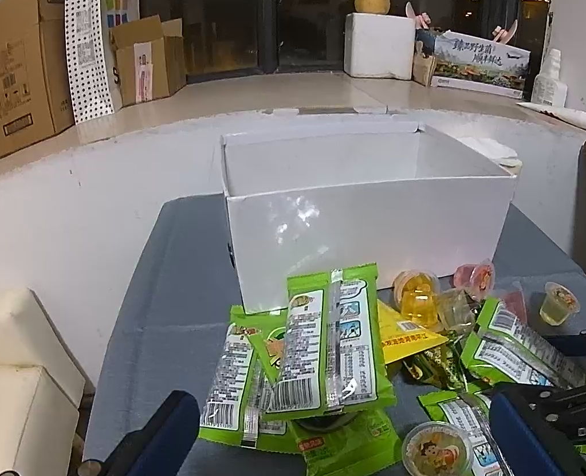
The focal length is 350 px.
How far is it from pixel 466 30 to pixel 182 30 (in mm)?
877

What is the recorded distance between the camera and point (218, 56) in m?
0.94

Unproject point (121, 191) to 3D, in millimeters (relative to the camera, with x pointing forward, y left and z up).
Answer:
(548, 294, 87)

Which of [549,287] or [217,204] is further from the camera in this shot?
[217,204]

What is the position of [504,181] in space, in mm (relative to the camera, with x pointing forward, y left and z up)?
(303, -206, 63)

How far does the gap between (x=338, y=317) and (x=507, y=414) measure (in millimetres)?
164

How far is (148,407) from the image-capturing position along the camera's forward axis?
0.810ft

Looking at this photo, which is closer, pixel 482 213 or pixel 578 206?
pixel 482 213

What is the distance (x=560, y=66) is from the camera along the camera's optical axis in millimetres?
634

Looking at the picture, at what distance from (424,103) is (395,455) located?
0.57m

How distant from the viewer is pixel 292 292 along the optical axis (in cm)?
29.9

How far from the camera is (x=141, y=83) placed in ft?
2.41

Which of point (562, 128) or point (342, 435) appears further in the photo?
point (562, 128)

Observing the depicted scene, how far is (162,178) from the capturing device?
54.8 cm

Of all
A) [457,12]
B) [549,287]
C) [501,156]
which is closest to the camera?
[549,287]

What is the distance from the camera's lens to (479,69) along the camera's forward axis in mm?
752

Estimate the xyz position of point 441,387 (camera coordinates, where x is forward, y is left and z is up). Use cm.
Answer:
(23.6, -11.3, -11.4)

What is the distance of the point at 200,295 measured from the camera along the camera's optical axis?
0.36m

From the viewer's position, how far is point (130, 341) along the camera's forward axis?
0.31 m

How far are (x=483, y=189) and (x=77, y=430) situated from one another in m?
1.03

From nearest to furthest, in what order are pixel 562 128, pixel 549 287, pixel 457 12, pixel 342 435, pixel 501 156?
1. pixel 342 435
2. pixel 549 287
3. pixel 501 156
4. pixel 562 128
5. pixel 457 12

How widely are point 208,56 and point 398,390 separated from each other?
1.02m

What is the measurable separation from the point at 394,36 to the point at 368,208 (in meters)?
0.71
